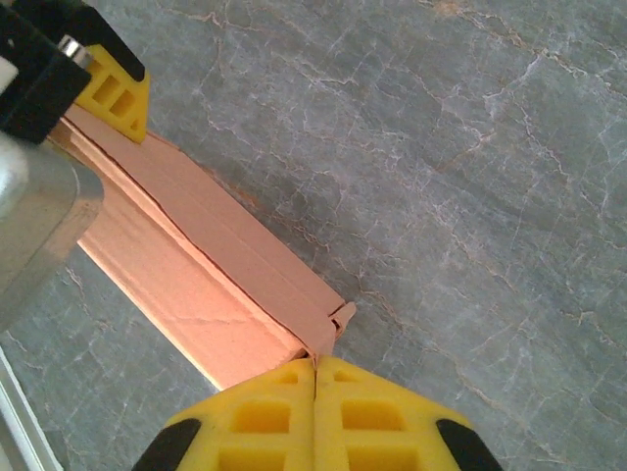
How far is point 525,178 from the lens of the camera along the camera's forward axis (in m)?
0.213

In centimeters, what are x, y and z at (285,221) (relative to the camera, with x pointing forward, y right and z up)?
(23.1, -1.9, 0.7)

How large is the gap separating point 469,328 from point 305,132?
0.148 meters

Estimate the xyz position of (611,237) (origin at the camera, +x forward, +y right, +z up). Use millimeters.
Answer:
(203, 158, -3)

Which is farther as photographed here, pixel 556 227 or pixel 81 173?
pixel 556 227

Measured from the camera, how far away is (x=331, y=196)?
0.749 ft

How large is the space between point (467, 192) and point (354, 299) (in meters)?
0.089

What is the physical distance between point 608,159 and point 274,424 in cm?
22.9

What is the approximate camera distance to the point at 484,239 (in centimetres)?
21.3

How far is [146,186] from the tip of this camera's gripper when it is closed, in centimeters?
8.0

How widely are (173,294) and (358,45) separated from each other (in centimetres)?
19.4

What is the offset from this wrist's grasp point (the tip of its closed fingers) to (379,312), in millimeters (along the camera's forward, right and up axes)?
(123, 35, -10)

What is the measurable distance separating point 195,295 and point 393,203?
140mm

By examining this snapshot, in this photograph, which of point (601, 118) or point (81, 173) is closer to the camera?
point (81, 173)

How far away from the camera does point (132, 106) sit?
0.160 metres

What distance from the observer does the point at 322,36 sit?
241mm

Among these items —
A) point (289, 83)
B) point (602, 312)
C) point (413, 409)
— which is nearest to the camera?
point (413, 409)

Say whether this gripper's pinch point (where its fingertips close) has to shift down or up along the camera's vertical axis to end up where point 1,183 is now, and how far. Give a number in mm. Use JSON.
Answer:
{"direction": "up", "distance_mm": 43}

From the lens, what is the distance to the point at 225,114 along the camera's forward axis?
24.5 centimetres

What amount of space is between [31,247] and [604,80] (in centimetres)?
27.2

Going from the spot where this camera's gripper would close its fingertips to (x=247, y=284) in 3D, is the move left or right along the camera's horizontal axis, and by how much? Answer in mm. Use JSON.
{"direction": "left", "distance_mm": 21}

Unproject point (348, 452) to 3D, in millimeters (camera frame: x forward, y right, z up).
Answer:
(56, 5, -33)

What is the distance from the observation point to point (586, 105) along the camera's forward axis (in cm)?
21.3

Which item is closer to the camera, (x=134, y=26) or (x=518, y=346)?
(x=518, y=346)

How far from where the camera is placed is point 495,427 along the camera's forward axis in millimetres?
201

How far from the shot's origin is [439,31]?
0.230 metres

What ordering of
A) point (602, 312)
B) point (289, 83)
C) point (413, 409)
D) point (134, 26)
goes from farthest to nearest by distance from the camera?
point (134, 26)
point (289, 83)
point (602, 312)
point (413, 409)
